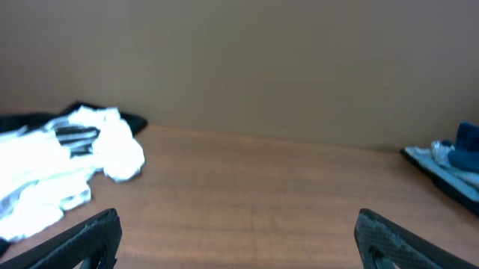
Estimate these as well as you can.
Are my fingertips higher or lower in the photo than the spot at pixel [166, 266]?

The fingertips are higher in the photo.

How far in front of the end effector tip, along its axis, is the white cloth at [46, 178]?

Along the tool axis, the white cloth at [46, 178] sits beyond the tool tip by 20.9 centimetres.

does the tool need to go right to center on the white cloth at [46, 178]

No.

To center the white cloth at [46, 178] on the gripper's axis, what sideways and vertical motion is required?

The in-plane displacement from the gripper axis to the white cloth at [46, 178] amounts to 27.7 centimetres to the left and 13.4 centimetres down.

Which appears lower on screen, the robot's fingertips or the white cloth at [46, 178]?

The robot's fingertips are lower in the image.

